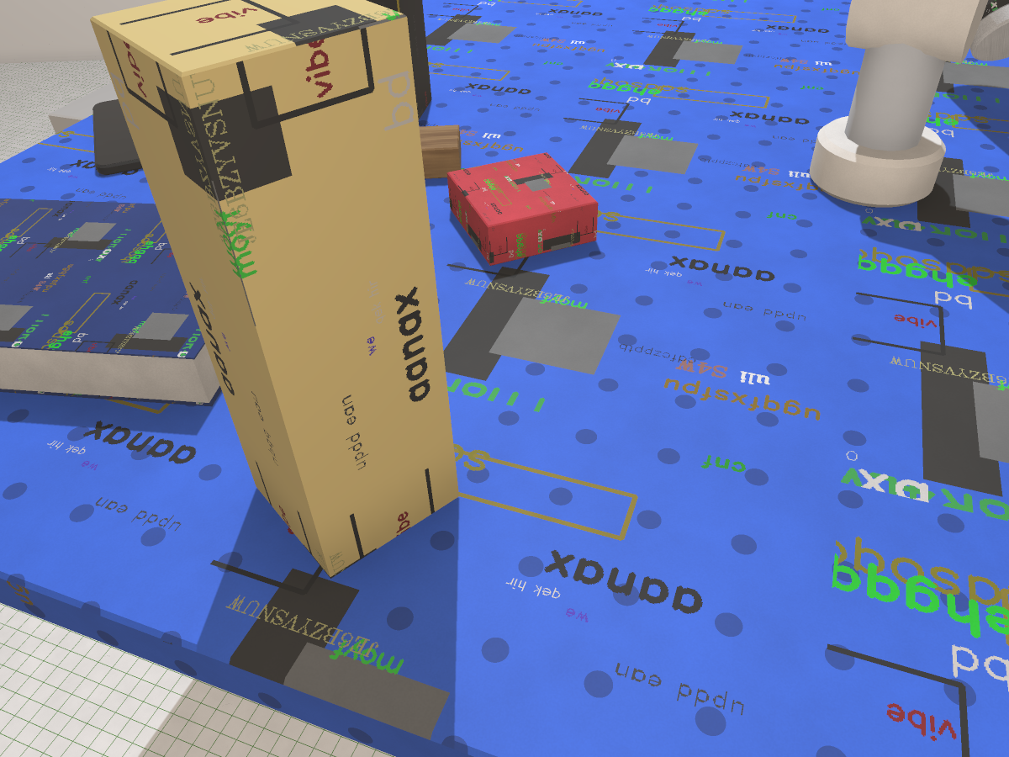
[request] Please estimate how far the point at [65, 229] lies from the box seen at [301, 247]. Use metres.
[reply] As the crow flies, the point at [65, 229] to the box seen at [301, 247] is 0.338 m.
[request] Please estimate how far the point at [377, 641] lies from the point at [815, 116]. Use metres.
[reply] As the crow flies, the point at [377, 641] to the point at [815, 116] is 0.575 m.
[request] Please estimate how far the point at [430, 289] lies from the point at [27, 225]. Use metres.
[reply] As the crow flies, the point at [430, 289] to the point at [27, 225] is 0.356 m.
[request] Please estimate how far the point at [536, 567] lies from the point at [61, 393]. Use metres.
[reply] As the crow flies, the point at [536, 567] to the point at [61, 393] is 0.277 m.
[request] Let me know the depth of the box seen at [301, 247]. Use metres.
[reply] Relative to the camera, the box seen at [301, 247] sits at a depth of 0.239 m.
